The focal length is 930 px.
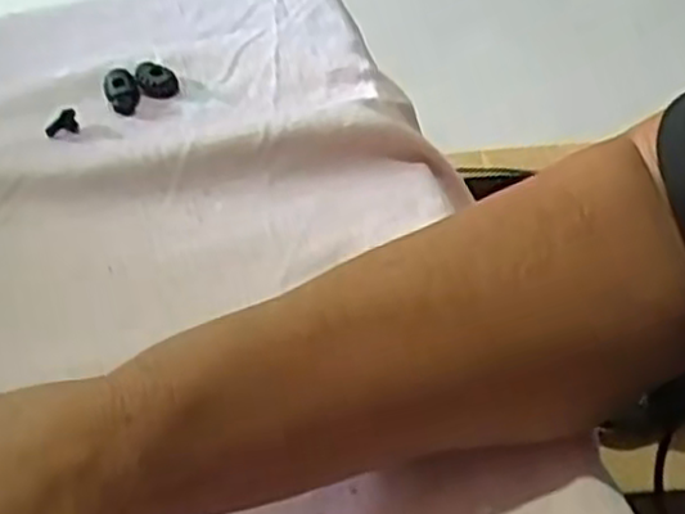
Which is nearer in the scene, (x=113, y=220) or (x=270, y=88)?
(x=113, y=220)

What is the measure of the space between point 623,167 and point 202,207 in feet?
0.605

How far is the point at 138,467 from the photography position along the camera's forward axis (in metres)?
0.238

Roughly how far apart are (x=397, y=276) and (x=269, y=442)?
0.067m

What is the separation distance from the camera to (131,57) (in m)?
0.492

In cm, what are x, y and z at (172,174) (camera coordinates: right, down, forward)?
(-7.7, -3.8, 42.3)

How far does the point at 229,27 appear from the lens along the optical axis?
514mm

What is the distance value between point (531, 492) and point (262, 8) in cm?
32.2

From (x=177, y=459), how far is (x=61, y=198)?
0.692 ft

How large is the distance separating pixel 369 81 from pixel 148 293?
16.3 centimetres

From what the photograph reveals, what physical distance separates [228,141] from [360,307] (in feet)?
0.563

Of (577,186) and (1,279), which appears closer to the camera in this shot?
(577,186)

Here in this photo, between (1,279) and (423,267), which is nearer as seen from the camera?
(423,267)

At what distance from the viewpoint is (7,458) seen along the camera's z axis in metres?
0.225

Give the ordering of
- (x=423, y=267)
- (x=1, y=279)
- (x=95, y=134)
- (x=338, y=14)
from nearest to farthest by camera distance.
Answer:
1. (x=423, y=267)
2. (x=1, y=279)
3. (x=95, y=134)
4. (x=338, y=14)

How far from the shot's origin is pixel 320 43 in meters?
0.495

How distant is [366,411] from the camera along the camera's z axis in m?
0.275

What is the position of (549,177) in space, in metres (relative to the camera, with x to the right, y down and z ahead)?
(0.072, -0.027, 0.323)

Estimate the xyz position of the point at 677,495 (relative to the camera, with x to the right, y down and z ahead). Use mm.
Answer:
(206, 146, 570)

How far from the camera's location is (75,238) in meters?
0.407

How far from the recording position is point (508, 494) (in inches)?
12.31

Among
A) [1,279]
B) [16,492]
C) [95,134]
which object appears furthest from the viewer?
[95,134]

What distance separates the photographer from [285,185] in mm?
419
